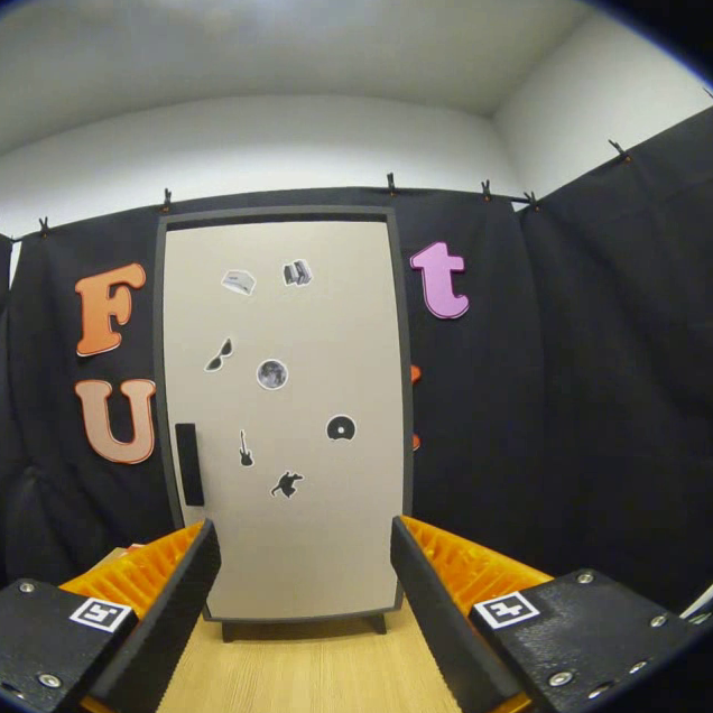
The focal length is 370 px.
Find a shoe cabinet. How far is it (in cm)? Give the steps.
Position in the image: (284, 414)
Edge pixels: (154, 416), (411, 412)
Size in pixels = sqrt((411 - 154)**2 + (416 - 412)**2) = 257 px
Real size ~ 36.9 cm
Distance from the camera = focal length * real size / size in pixels = 370 * 36.9 / 257 = 53.1 cm
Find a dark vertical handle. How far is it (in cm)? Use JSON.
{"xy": [188, 464], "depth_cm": 47.3}
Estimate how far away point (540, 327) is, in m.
1.030
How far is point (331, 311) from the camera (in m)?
0.504
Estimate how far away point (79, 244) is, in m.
1.056
